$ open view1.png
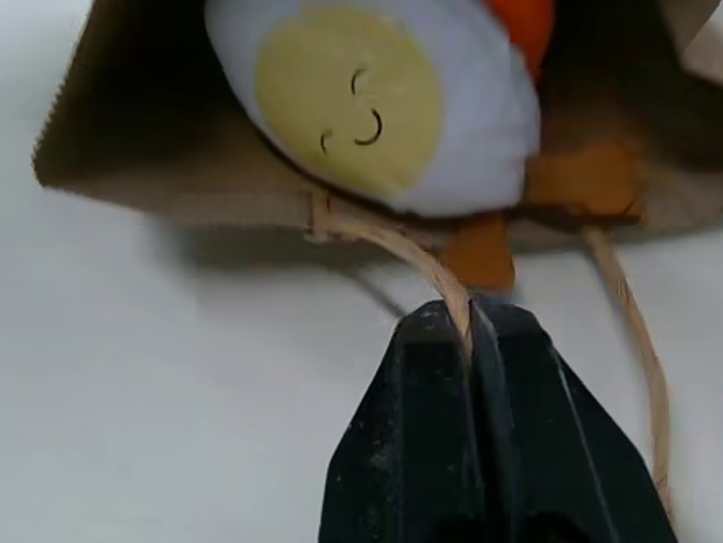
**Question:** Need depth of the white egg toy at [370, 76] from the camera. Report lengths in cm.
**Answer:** 15.3

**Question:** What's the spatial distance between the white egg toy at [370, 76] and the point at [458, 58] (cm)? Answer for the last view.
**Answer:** 2.1

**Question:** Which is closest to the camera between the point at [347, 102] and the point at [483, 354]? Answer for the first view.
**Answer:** point at [483, 354]

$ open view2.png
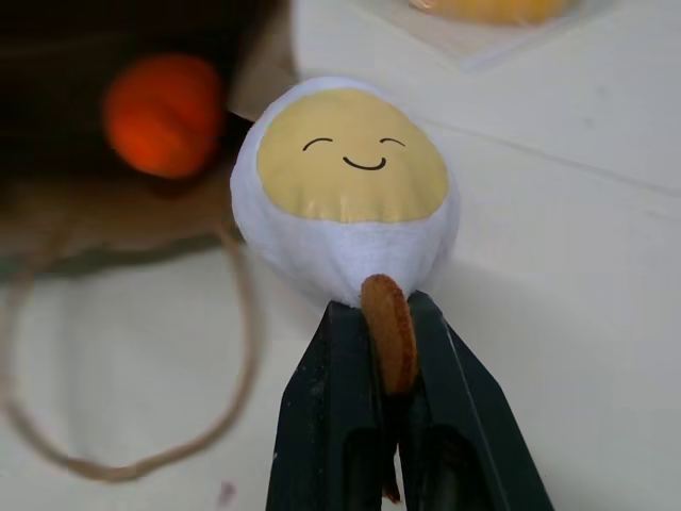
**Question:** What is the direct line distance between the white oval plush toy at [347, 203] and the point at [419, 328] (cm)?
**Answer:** 3.4

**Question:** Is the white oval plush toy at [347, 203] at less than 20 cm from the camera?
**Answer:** Yes

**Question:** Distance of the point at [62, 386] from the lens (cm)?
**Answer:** 17.3

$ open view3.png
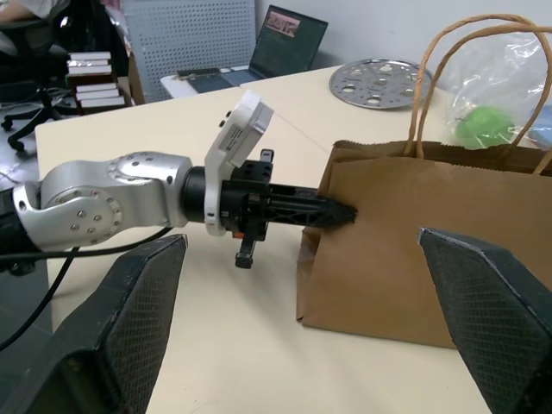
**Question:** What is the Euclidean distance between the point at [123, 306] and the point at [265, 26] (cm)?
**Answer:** 136.8

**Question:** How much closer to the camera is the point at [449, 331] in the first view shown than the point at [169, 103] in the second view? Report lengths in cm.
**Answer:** 10.8

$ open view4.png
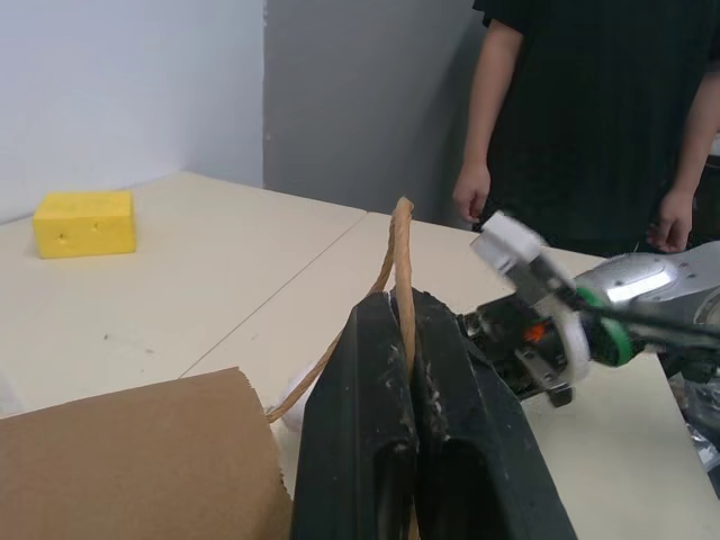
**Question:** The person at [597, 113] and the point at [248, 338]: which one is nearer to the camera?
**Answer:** point at [248, 338]

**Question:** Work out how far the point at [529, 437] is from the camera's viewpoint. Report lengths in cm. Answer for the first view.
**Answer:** 6.5

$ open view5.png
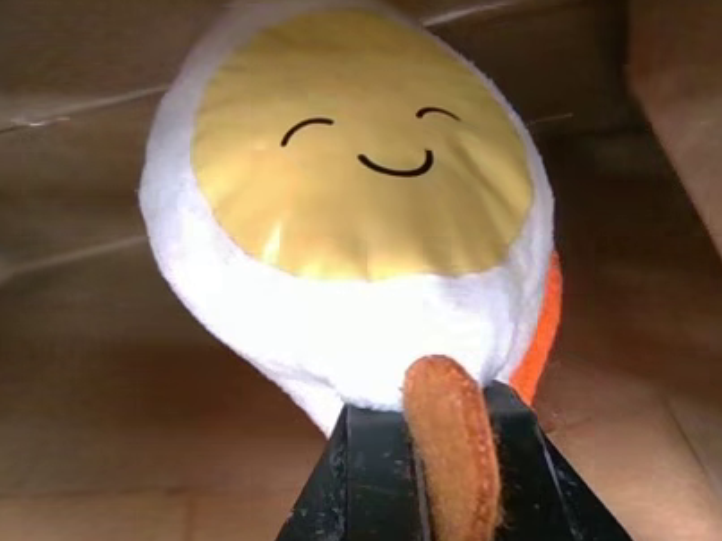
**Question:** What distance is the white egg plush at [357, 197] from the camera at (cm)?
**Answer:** 9.6

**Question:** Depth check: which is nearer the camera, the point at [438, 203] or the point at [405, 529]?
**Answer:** point at [405, 529]

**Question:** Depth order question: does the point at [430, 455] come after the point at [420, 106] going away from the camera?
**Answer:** No

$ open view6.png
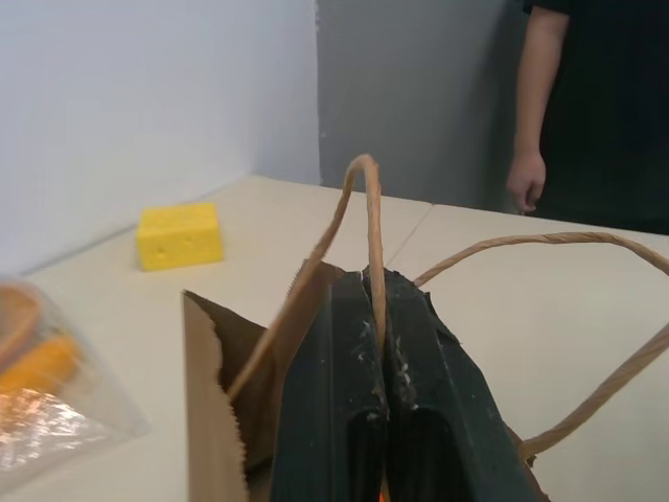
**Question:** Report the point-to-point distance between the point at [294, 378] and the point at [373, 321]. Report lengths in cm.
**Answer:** 1.6

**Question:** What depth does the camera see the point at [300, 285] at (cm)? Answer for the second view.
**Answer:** 9.9

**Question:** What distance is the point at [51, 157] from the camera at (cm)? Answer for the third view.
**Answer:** 50.9

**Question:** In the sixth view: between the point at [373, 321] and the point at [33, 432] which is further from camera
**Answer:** point at [33, 432]

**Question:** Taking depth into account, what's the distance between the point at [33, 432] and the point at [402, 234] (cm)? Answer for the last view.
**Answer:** 45.3

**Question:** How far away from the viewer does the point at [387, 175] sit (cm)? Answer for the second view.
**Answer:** 10.2

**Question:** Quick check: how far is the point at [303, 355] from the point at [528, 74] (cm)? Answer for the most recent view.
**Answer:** 95.0

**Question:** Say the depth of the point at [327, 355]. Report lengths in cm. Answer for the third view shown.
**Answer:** 28.8

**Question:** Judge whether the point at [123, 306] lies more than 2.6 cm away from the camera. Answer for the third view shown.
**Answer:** Yes

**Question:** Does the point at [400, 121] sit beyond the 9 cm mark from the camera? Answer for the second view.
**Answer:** Yes

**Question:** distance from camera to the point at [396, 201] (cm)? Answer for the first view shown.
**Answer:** 16.3

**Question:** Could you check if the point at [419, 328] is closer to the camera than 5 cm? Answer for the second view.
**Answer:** No

